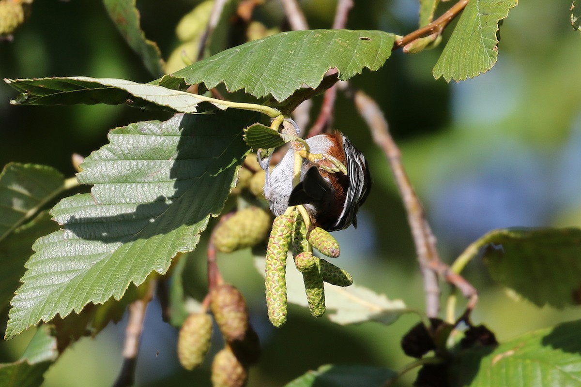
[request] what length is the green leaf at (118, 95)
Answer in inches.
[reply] 3.8 inches or so.
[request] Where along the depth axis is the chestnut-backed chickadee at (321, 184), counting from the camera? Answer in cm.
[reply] It's 30.5 centimeters away.
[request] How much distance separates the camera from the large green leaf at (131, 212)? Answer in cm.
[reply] Depth: 34.6 centimeters.
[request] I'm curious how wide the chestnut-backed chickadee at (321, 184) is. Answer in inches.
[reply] Approximately 1.6 inches.
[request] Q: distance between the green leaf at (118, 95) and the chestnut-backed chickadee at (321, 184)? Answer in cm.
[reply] Around 8.0 centimeters.
